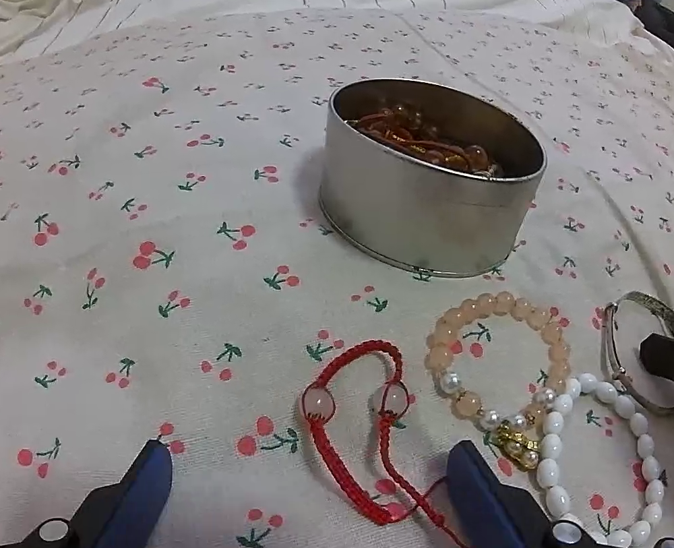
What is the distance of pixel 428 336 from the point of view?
0.470ft

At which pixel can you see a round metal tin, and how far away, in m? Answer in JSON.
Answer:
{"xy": [424, 222], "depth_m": 0.152}

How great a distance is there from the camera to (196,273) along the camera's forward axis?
0.151m

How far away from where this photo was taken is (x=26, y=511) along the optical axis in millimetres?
83

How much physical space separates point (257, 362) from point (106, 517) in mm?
72

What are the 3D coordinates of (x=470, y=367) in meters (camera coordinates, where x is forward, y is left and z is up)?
(0.137, -0.047, -0.031)

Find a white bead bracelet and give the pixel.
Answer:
(654,486)

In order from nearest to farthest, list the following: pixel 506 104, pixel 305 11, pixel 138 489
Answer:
pixel 138 489
pixel 506 104
pixel 305 11

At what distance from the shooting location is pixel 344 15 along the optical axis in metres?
0.396

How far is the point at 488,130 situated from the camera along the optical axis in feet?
0.653

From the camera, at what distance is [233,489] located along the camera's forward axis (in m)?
0.099

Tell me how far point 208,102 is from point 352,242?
153 mm

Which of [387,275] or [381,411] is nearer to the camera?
[381,411]

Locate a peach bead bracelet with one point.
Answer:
[444, 350]

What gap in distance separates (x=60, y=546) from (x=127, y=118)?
0.235m

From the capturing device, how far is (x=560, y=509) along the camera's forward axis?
0.331 ft

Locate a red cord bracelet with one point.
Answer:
(343, 457)

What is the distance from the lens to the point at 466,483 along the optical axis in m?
0.093

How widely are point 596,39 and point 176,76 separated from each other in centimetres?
76.2

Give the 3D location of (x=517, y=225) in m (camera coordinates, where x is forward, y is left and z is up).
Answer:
(0.164, -0.076, 0.022)
